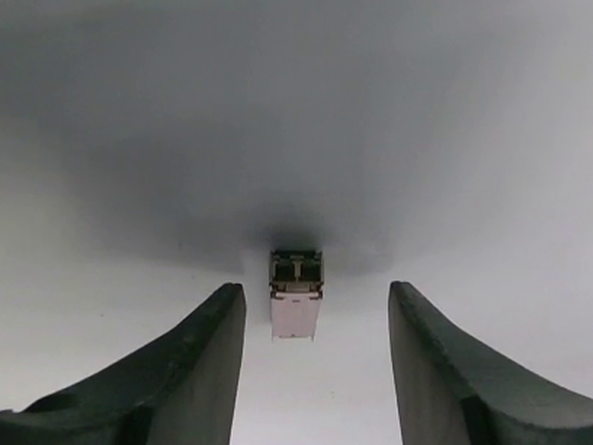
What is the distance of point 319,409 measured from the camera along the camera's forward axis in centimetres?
31.1

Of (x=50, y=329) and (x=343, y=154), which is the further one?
(x=50, y=329)

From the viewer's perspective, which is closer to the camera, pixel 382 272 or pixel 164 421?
pixel 164 421

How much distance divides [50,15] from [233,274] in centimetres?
9.1

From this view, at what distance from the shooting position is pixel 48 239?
0.474 ft

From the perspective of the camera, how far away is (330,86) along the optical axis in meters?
0.098

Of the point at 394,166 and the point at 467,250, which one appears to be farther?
the point at 467,250

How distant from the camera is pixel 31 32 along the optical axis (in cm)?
8.9

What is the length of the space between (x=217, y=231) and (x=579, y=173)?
0.085m

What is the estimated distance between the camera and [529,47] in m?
0.091

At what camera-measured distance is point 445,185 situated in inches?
4.93

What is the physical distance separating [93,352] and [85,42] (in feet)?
0.527

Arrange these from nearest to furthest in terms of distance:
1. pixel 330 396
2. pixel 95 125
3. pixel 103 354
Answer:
1. pixel 95 125
2. pixel 103 354
3. pixel 330 396

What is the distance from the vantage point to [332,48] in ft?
0.300

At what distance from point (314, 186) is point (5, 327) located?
0.134 m

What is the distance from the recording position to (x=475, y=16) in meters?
0.086

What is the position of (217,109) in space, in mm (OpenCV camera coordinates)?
(-14, -20, 104)

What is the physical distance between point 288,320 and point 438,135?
0.078m

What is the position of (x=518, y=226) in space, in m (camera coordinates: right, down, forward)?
(0.056, 0.001, 0.141)

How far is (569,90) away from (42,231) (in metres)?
0.121

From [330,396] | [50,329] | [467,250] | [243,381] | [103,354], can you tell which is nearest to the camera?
[467,250]

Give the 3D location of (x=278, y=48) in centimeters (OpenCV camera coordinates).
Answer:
(-0.3, -2.8, 9.1)

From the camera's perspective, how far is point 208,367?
0.338ft
